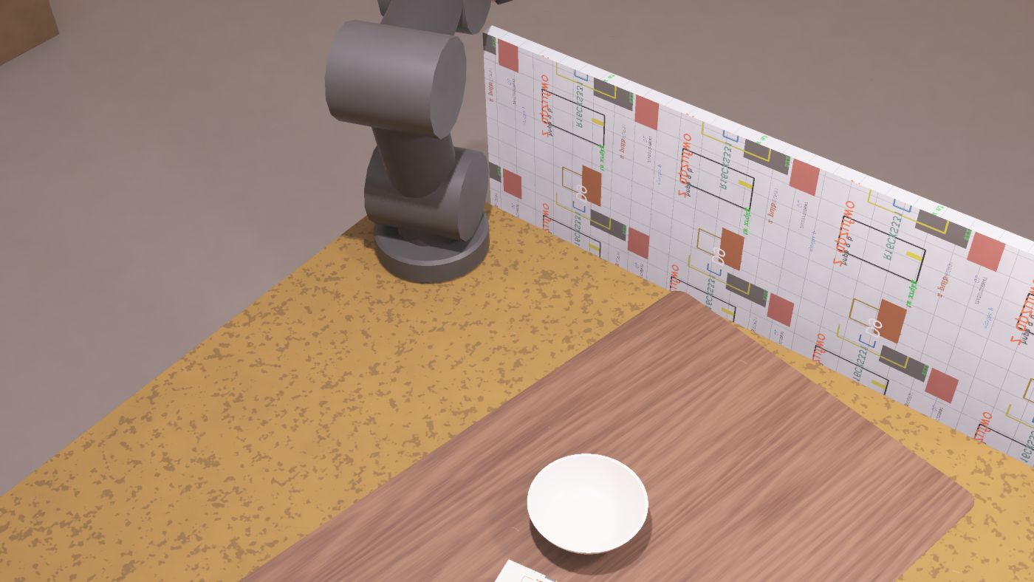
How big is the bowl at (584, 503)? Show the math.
True span ≈ 11.6 cm
Endpoints: (527, 498), (647, 509)
Apparent span = √((647 - 527)² + (509 - 498)²) = 121 px
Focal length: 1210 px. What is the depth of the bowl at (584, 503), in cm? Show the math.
Distance from the camera = focal length × true span / apparent span = 1210 × 11.6 / 121 = 116.0 cm
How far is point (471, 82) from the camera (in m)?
3.147
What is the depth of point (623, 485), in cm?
118.9
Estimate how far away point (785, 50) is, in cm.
322.1
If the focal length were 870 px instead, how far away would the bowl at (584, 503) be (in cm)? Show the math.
Distance from the camera = focal length × true span / apparent span = 870 × 11.6 / 121 = 83.4 cm
